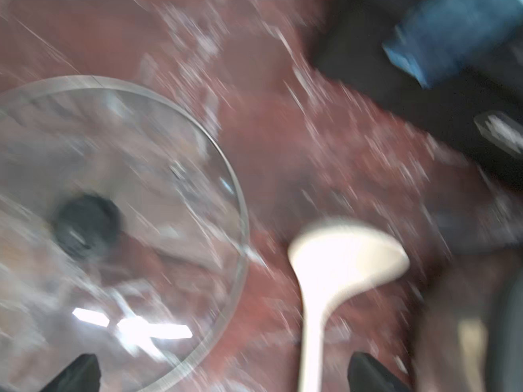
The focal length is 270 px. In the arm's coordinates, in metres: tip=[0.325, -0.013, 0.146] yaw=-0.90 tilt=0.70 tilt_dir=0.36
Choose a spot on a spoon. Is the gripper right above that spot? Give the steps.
Spoon: at (347, 257)
Going straight down, the gripper lands at: (182, 309)
Error right in the image ≈ 0.126 m
Error up in the image ≈ 0.039 m
Image right, in the arm's axes = (cos(yaw), sin(yaw)) = (cos(-0.90), sin(-0.90)) = (0.622, -0.783)
Image up, in the arm's axes = (-sin(yaw), cos(yaw)) = (0.783, 0.622)
Move = error right × image right + error up × image up = 0.126 × (0.622, -0.783) + 0.039 × (0.783, 0.622) = (0.109, -0.074) m
Goal = tip + move = (0.325, -0.013) + (0.109, -0.074) = (0.434, -0.087) m
Length of the move = √(0.109² + (-0.074)²) = 0.132 m
Lined up (within 0.02 m)? 0.132 ≥ 0.02, so no
